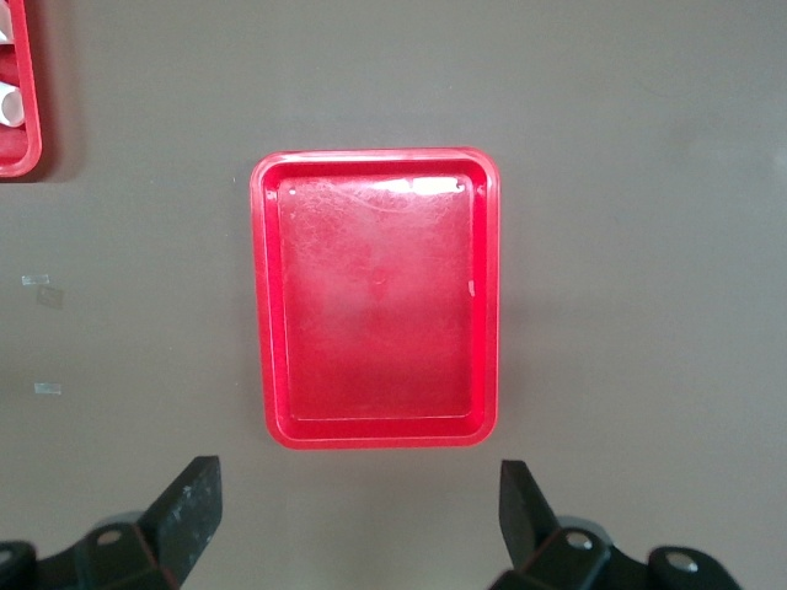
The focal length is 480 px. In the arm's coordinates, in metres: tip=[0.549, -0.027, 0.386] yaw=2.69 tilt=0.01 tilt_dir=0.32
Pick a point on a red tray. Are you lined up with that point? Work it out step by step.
Red tray: at (375, 240)
Going straight down, the gripper lands at: (387, 306)
Gap right in the picture ≈ -0.012 m
Gap up in the picture ≈ 0.077 m
Picture right, in the arm's axes = (cos(yaw), sin(yaw)) = (cos(2.69), sin(2.69)) = (-0.900, 0.436)
Picture up, in the arm's axes = (-sin(yaw), cos(yaw)) = (-0.436, -0.900)
Move = gap right * picture right + gap up * picture up = -0.012 * (-0.900, 0.436) + 0.077 * (-0.436, -0.900) = (-0.023, -0.075) m
New position = tip + move = (0.549, -0.027) + (-0.023, -0.075) = (0.526, -0.102) m
Distance to move = sqrt((-0.023)^2 + (-0.075)^2) = 0.078 m
Lined up (within 0.02 m)? 0.078 >= 0.02, so no
